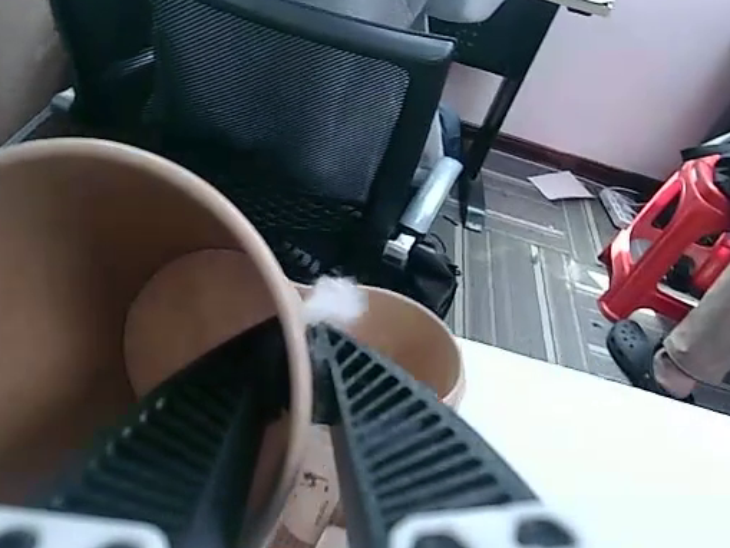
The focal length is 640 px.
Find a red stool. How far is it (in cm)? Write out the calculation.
Location: (703, 213)
Endpoints: (610, 318), (724, 195)
Span in the image = sqrt((724 - 610)**2 + (318 - 195)**2) = 168 px
Real span ~ 42.3 cm
Depth = focal length * real span / span in the image = 640 * 42.3 / 168 = 161.1 cm
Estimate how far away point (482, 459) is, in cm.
9.1
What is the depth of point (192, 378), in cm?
10.9
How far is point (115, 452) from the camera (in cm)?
9.2
